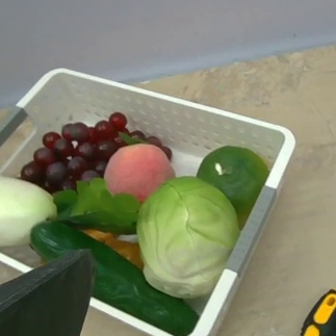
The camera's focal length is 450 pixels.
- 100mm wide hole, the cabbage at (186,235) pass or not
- Yes.
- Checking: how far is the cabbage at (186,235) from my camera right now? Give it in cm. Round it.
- I'd say 35cm.
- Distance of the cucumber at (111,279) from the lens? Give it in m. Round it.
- It's about 0.36m away.
